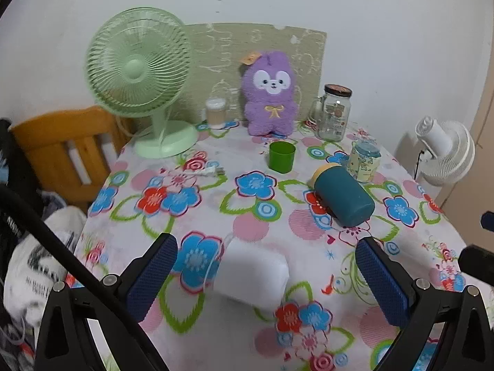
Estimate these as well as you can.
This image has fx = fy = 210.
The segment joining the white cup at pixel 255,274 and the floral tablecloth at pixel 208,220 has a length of 147 millimetres.
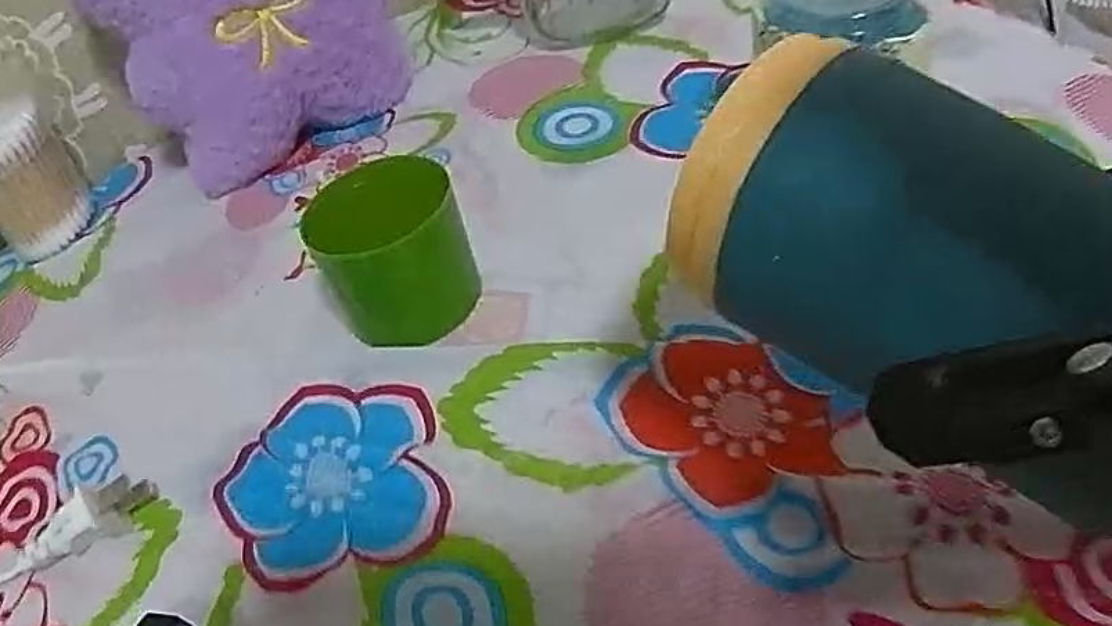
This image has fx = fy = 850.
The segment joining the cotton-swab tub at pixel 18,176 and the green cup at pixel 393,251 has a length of 246 millimetres.
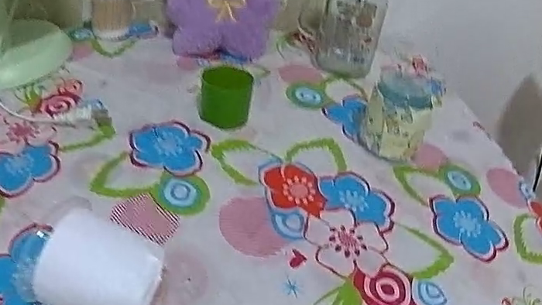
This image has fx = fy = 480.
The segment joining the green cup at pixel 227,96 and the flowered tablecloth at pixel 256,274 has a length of 186 millimetres.
